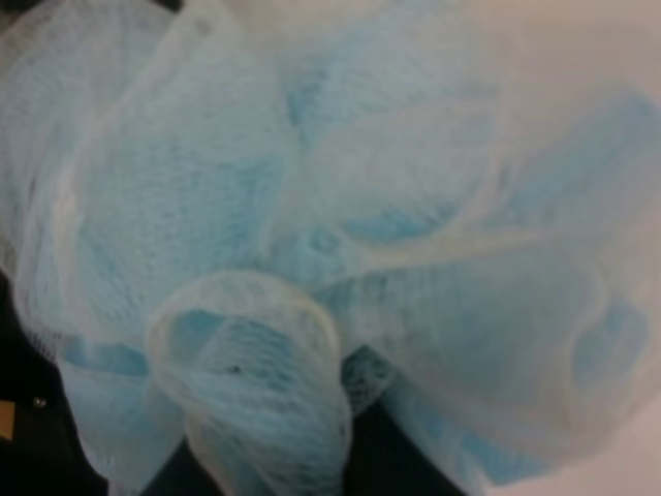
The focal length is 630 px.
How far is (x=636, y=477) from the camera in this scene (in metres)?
0.273
